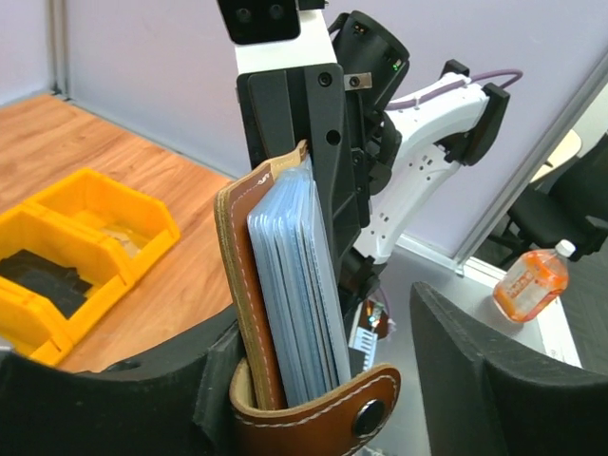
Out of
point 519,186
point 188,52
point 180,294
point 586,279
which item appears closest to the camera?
point 180,294

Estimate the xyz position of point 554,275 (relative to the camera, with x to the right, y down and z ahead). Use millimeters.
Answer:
(497, 95, 766)

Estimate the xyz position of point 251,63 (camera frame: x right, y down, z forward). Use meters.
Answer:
(-0.029, -0.093, 0.235)

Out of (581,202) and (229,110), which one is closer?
(229,110)

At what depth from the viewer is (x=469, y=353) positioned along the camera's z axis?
7.4 centimetres

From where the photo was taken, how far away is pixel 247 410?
0.085 metres

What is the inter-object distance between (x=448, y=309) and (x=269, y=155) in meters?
0.148

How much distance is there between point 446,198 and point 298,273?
85.7 cm

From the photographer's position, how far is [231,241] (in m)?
0.094

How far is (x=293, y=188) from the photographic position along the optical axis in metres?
0.118

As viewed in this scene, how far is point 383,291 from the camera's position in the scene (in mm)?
811

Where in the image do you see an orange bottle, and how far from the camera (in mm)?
[531,281], 794 mm

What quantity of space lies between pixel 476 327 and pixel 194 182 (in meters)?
0.836

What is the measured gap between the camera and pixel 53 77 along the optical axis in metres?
0.987

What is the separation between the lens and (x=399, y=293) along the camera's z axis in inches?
32.25

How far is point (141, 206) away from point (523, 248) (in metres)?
2.352

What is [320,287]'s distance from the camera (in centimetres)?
9.5

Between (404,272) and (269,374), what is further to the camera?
(404,272)
